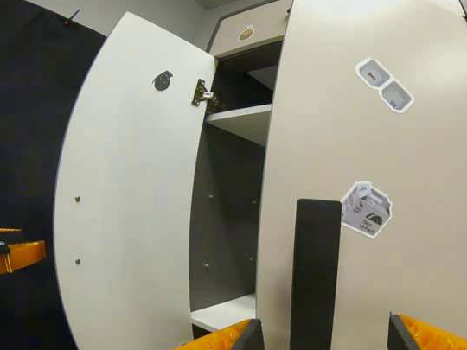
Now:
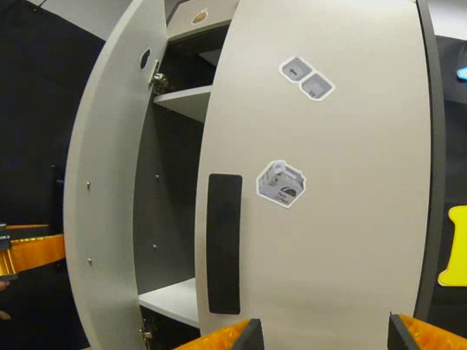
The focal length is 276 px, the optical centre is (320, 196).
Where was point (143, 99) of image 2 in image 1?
[198, 118]
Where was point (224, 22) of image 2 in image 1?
[273, 38]
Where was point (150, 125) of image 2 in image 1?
[204, 145]
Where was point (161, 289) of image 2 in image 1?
[211, 308]
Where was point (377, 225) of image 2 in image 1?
[447, 250]
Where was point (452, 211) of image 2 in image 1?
out of view
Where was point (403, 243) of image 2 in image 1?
out of view
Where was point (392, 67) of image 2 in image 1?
[454, 86]
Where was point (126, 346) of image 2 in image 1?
out of view
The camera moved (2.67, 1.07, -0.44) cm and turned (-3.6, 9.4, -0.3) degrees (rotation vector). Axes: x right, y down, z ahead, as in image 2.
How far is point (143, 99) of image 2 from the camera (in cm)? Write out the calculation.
Match in image 1: (198, 118)
Lens distortion: too large to triangulate
Depth ≈ 40.7 cm
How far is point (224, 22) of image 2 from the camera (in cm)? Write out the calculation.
Match in image 1: (273, 38)
Lens distortion: too large to triangulate
Depth ≈ 39.4 cm
